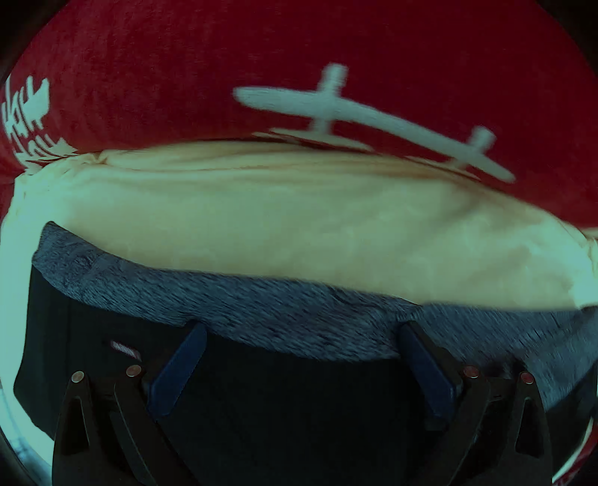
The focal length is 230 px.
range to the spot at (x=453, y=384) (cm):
6
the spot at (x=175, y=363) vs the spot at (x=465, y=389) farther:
spot at (x=175, y=363)
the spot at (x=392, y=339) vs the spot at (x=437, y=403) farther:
spot at (x=392, y=339)
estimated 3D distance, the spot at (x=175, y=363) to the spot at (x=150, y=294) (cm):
6
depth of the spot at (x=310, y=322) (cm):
12
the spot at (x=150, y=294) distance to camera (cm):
12
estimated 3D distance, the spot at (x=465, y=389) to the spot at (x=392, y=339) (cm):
6
